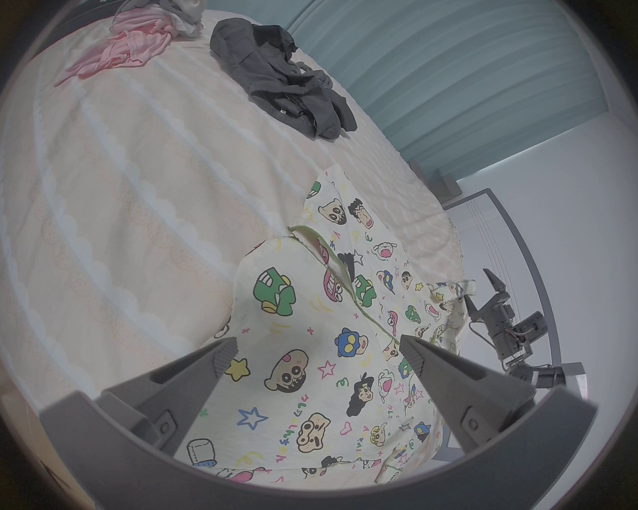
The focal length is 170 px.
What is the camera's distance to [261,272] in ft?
0.52

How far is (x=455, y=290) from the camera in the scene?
1.342ft

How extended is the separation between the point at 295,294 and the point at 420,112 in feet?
4.85

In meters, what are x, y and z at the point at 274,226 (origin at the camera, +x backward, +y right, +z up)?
(-0.189, -0.050, 0.032)

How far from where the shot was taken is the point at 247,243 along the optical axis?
16.5 cm

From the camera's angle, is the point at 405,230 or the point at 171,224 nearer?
the point at 171,224

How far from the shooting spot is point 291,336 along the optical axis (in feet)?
0.53

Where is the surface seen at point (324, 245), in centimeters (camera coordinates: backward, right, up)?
(-19.9, 0.6, 1.1)

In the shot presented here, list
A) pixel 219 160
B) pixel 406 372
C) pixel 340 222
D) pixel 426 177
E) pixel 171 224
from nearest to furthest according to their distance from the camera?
pixel 171 224, pixel 219 160, pixel 340 222, pixel 406 372, pixel 426 177

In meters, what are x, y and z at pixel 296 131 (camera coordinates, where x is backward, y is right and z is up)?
(-0.283, -0.042, 0.233)

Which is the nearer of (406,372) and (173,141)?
(173,141)

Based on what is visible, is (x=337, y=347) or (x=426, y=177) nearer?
(x=337, y=347)

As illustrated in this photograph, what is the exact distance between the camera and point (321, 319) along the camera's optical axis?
0.609ft

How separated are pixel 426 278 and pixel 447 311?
114 mm

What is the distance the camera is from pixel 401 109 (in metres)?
0.93

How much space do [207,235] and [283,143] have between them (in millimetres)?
200

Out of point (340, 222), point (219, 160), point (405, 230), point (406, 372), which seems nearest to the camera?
point (219, 160)

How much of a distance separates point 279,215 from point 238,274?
0.09 m

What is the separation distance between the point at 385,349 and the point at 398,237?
0.909 feet

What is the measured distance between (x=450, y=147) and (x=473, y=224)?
704 millimetres

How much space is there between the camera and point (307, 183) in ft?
0.83

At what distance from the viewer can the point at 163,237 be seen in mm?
115

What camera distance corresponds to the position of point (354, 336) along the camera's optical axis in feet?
0.69
